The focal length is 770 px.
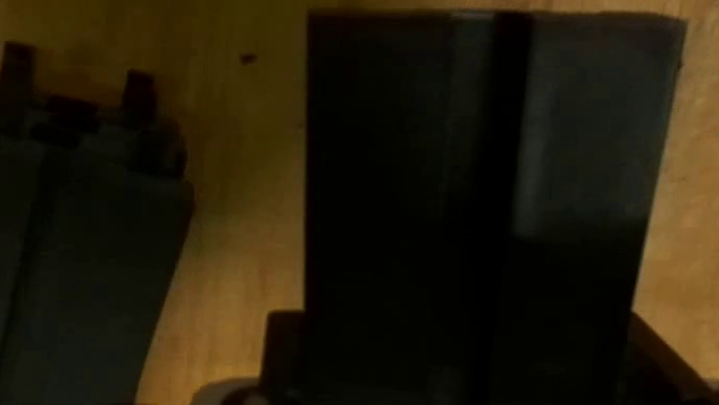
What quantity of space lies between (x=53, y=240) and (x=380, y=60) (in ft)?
0.37

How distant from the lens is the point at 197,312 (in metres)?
0.27

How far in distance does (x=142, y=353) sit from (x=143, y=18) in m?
0.10

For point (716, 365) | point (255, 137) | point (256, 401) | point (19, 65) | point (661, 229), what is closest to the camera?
point (256, 401)

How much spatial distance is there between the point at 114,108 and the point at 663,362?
16.8 cm

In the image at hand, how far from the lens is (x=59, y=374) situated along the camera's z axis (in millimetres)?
216

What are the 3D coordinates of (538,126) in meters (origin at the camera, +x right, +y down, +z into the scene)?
(0.030, -0.013, 0.131)

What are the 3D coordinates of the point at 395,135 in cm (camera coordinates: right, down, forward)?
(0.6, -1.1, 13.2)

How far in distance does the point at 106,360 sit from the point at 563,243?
141 mm

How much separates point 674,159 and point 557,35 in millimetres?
179

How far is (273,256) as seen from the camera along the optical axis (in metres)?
0.27

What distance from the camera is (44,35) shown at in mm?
223

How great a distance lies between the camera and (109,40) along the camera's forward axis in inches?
8.94

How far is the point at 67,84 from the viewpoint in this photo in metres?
0.23

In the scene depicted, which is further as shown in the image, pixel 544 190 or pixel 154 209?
pixel 154 209

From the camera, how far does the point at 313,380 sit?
0.465 feet

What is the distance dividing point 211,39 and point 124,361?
0.10 meters

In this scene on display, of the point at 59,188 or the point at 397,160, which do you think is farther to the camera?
the point at 59,188

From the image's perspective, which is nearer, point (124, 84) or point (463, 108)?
point (463, 108)

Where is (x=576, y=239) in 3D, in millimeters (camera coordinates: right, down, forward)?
(38, 7, 138)

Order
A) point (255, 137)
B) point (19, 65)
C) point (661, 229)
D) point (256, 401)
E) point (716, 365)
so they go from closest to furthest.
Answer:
point (256, 401) → point (19, 65) → point (255, 137) → point (661, 229) → point (716, 365)

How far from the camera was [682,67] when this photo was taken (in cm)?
27.1

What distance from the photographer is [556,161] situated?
0.13 m
